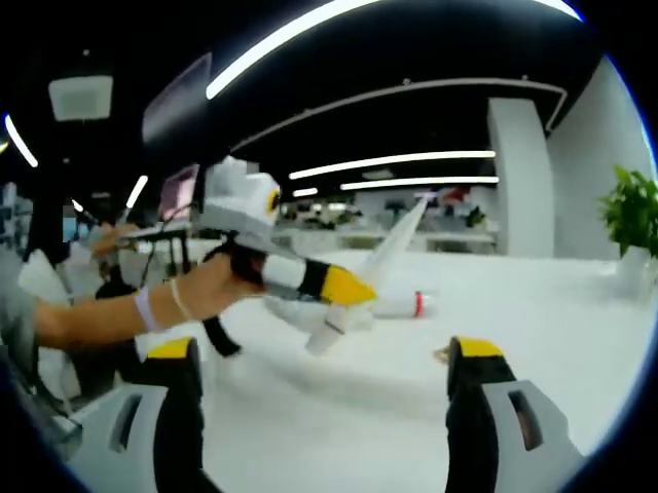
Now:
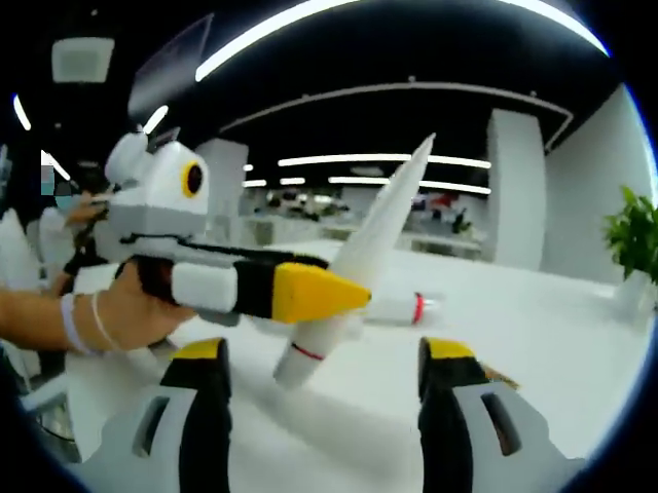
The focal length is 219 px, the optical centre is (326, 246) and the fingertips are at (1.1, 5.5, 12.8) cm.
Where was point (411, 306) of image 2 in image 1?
[413, 303]
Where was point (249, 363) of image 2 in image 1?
[278, 348]
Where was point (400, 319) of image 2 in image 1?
[405, 314]
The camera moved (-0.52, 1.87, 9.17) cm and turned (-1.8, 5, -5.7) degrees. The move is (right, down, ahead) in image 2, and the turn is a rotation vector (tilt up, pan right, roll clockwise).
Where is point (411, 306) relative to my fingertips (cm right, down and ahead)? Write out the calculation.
Match in image 1: (413, 303)
Lens distortion: small
Without the rotation = (413, 303) rotated by (1.8, -5, 5.7) degrees = (386, 301)
Parallax in x = 386 − 411 = -25 px
Pixels from centre = 386 − 326 = 60 px
Depth = (focal length × move right − pixels from centre × move ahead) / parallax = (219 × (-0.52) − 60 × 9.17) / (-25) = (-113.88 − 550.2) / (-25) = -664.08 / (-25) = 26.6 cm
Right of the camera ≈ 11.2 cm
Down from the camera ≈ 7.9 cm
From the fingertips = (right, down, depth) − fingertips = (11.2, 7.9, 26.6) − (1.1, 5.5, 12.8) = (10.1, 2.4, 13.8) cm
Would the fingertips close on that exact spot? no
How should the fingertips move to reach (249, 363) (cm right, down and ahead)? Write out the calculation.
Match in image 1: (278, 348)
Lens distortion: too large to triangulate
Estimated depth ≈ 17.0 cm
Right of the camera ≈ -7.0 cm
Down from the camera ≈ 10.6 cm
From the fingertips = (right, down, depth) − fingertips = (-7.0, 10.6, 17.0) − (1.1, 5.5, 12.8) = (-8.1, 5.1, 4.2) cm
Would the fingertips close on that exact spot? no
